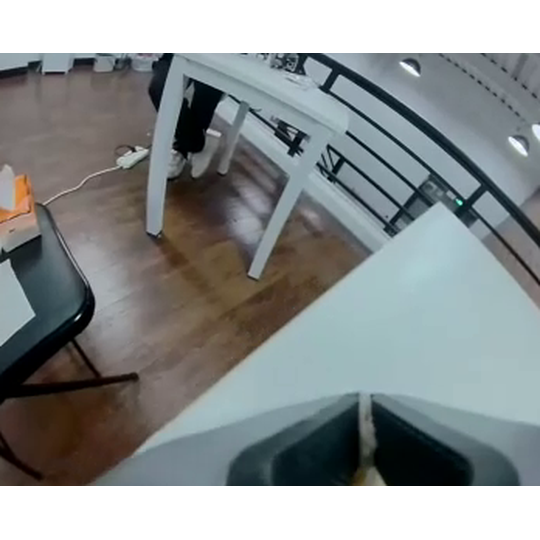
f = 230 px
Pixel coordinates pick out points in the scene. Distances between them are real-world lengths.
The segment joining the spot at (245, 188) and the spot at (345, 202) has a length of 0.76 m.
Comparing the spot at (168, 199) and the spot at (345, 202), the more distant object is the spot at (345, 202).
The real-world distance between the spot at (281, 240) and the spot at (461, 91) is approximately 5.61 m.
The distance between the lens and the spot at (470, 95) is 3.10 m.
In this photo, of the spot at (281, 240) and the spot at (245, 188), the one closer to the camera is the spot at (281, 240).
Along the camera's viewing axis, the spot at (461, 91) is 3.18 m out.
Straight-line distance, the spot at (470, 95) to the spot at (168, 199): 5.97 m.
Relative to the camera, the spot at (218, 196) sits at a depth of 1.39 m.
